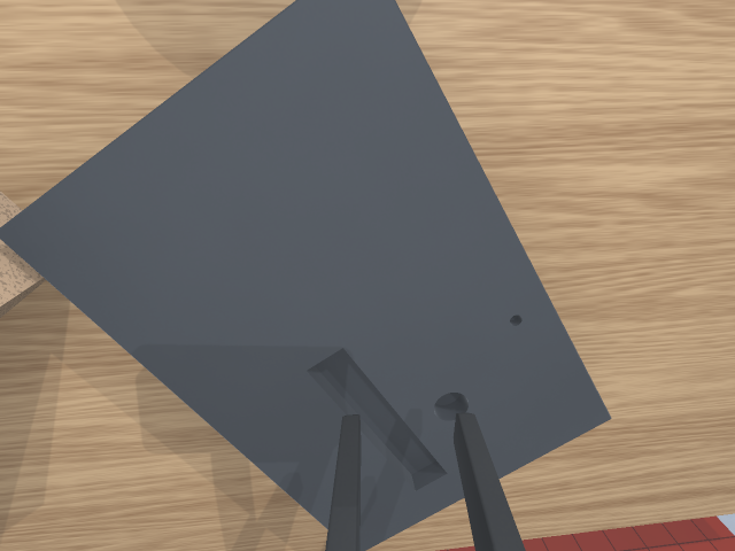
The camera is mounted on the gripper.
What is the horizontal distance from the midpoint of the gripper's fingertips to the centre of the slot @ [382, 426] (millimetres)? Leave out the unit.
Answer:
28
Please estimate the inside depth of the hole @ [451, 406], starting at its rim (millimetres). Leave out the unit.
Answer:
9
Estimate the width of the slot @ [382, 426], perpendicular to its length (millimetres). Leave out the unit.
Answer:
15
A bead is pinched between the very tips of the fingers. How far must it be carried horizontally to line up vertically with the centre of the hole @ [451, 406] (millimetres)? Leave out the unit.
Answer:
31
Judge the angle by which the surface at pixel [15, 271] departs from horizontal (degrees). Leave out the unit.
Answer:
90
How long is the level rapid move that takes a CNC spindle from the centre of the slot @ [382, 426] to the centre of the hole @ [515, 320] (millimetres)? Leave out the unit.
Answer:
63
